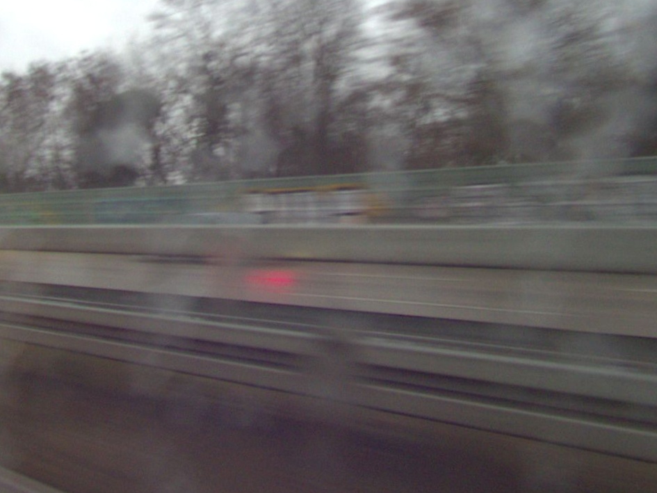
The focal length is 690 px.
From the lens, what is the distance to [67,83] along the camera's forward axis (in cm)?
3614

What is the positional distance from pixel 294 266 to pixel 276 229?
8.5 inches

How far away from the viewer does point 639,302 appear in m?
2.85

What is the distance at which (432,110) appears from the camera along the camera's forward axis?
24299mm

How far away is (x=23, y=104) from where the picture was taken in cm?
4005

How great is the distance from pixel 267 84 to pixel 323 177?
4127mm

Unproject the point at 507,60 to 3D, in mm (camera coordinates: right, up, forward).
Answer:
(4694, 4829, 19336)

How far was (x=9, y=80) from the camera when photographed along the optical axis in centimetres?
4430

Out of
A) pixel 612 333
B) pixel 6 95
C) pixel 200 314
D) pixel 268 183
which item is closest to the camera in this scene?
pixel 612 333

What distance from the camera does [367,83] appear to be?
77.3 feet

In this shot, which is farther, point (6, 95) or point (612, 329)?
point (6, 95)

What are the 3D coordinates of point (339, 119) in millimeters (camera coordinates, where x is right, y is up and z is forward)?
(312, 4045, 22882)

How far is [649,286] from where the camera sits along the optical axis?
287 centimetres

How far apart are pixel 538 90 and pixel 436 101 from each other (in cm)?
396

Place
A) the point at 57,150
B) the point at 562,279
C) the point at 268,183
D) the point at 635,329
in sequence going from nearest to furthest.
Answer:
the point at 562,279 → the point at 635,329 → the point at 268,183 → the point at 57,150

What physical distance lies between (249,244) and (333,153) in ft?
66.3

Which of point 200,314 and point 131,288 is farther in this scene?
point 131,288

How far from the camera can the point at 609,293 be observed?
9.62ft

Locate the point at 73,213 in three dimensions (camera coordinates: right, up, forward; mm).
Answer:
(-11204, 1400, 29195)

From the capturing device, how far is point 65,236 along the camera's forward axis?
96.7ft

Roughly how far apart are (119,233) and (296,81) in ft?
30.4

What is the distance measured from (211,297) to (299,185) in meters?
11.5

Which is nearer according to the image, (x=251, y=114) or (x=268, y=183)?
(x=268, y=183)
